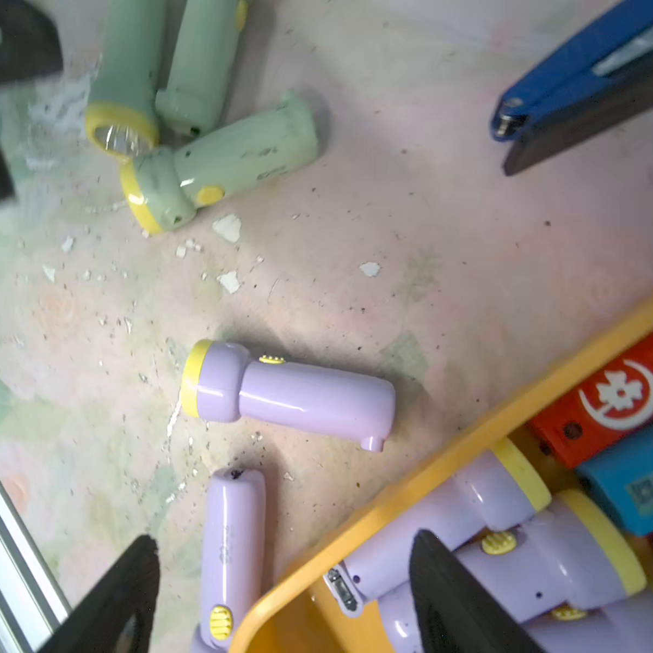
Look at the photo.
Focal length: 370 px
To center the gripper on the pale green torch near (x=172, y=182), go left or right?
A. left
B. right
A
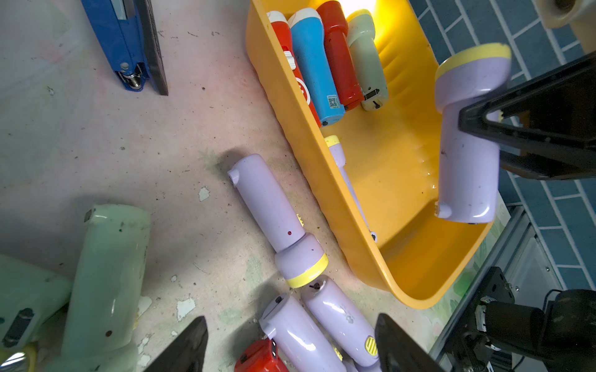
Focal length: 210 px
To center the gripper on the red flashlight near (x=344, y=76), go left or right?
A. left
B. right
B
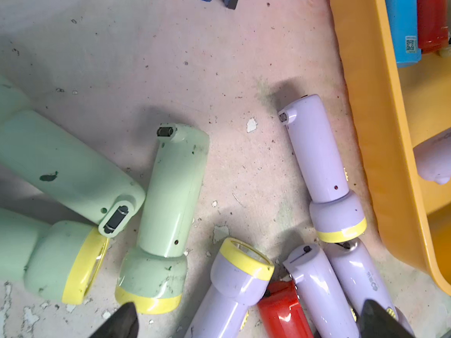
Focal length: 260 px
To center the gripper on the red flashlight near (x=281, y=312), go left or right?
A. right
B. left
A
